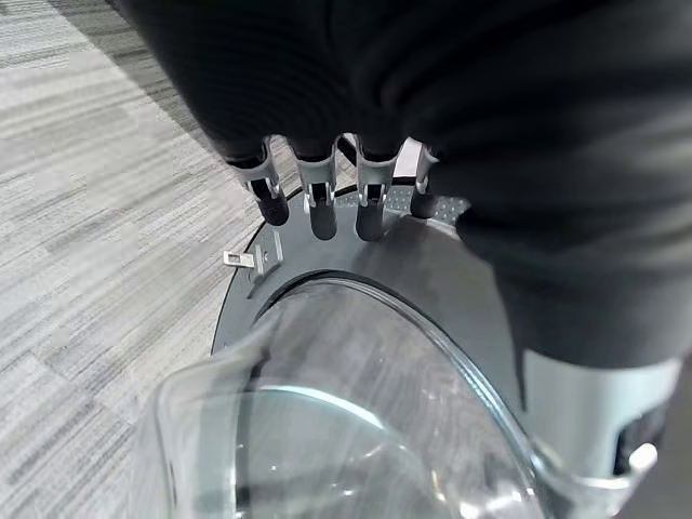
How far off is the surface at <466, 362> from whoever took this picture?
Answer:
12.2 cm.
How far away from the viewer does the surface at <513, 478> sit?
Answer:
11.8 cm.
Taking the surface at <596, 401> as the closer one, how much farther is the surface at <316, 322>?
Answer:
10.9 cm.
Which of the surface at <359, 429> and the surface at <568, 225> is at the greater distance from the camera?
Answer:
The surface at <359, 429>.
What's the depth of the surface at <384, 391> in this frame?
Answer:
15.0 cm.
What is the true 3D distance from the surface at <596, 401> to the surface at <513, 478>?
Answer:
7.1 cm.
